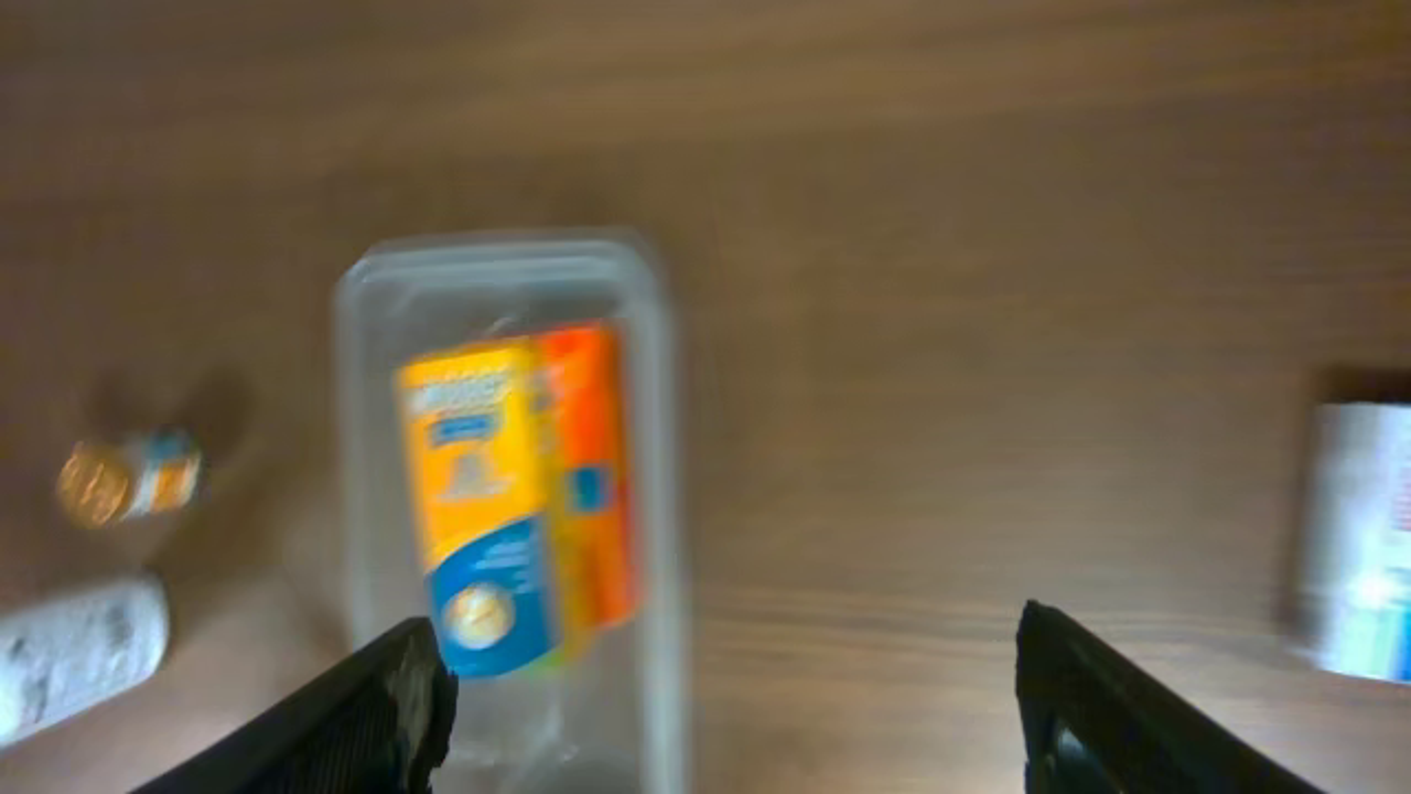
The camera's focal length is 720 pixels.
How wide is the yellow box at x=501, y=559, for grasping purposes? Side to side, the width of the yellow box at x=501, y=559 is about 0.064 metres.
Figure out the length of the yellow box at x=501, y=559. Tip to tip, the yellow box at x=501, y=559 measures about 0.138 metres.
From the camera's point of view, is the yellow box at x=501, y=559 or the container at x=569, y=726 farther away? Of the container at x=569, y=726 and the yellow box at x=501, y=559, the more remote from the camera is the container.
